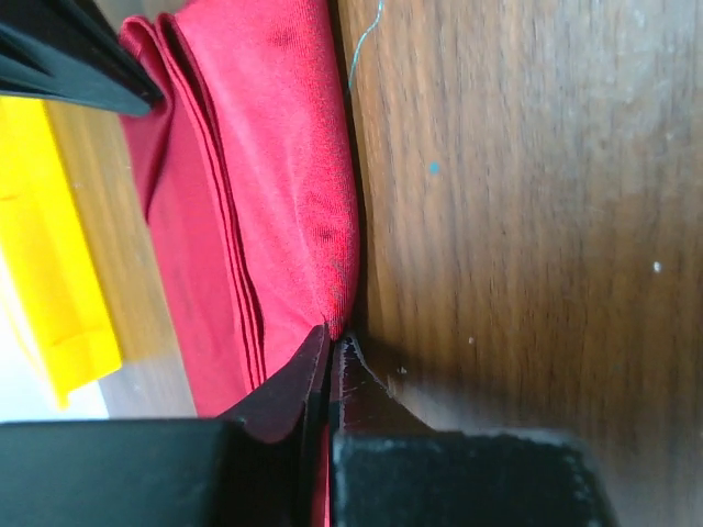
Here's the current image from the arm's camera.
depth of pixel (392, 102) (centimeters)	11.1
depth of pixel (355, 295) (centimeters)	13.7
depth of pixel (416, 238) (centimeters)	11.9
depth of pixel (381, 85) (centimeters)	11.2
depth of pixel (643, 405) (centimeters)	9.0
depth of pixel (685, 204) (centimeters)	7.5
